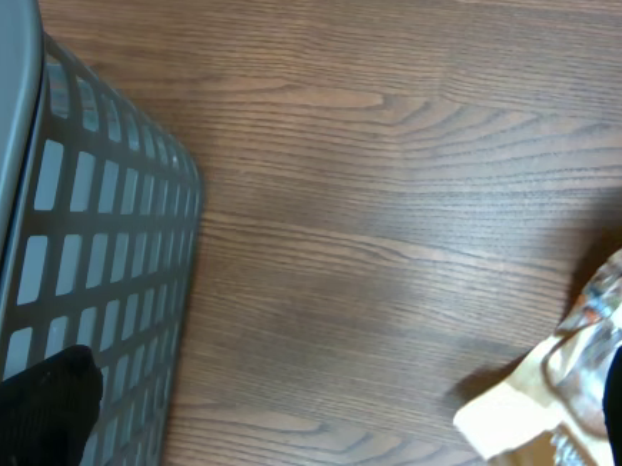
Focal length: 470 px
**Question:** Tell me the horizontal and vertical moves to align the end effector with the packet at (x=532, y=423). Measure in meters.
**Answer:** 0.161 metres right / 0.238 metres down

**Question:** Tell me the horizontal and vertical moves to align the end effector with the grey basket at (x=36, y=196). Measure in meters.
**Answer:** 0.106 metres left / 0.002 metres up

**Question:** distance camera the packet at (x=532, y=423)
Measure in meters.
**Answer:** 0.363 metres

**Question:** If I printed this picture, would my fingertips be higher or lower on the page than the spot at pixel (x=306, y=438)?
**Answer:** higher

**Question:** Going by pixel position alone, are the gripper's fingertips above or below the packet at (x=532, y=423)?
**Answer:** above

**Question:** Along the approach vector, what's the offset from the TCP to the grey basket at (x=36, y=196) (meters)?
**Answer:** 0.083 metres

